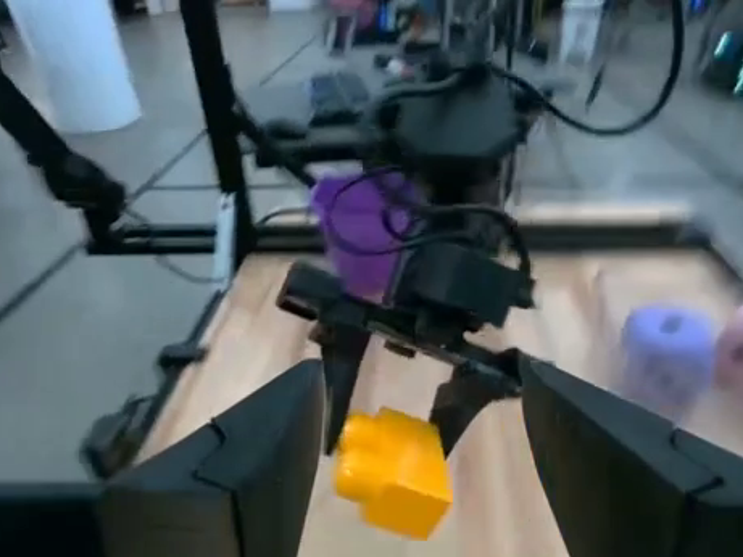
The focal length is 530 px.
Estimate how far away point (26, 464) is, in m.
1.596
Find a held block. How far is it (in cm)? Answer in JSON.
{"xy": [392, 469], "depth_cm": 27.0}
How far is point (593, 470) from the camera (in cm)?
7.8
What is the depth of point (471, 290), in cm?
27.8
